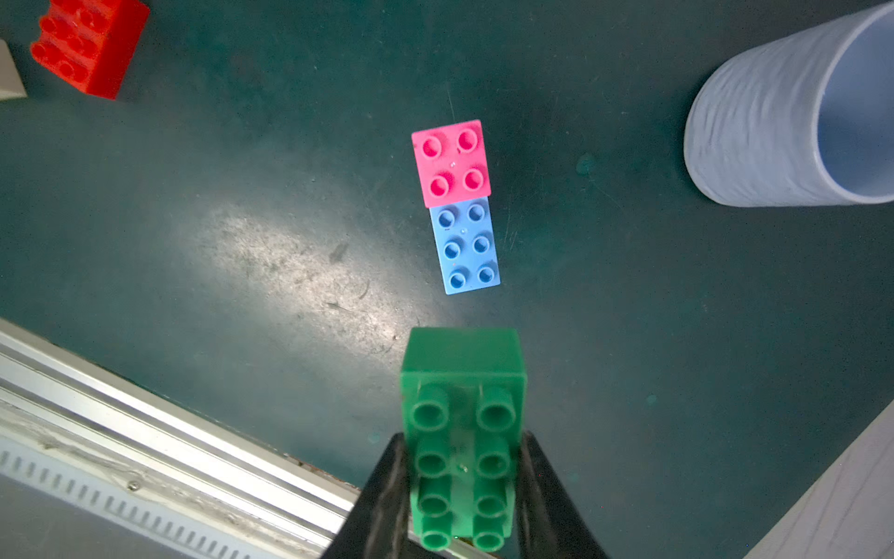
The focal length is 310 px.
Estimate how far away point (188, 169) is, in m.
0.24
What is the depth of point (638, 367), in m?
0.28
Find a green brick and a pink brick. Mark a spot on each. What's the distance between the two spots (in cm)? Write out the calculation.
Green brick: at (463, 379), depth ≈ 7.9 cm
Pink brick: at (448, 148), depth ≈ 14.8 cm
Difference across the image ≈ 8.1 cm
Depth difference = 14.8 − 7.9 = 6.9 cm
Straight-line distance = √(difference across the image² + depth difference²) = √(8.1² + 6.9²) = 10.6 cm
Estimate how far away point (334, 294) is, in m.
0.26
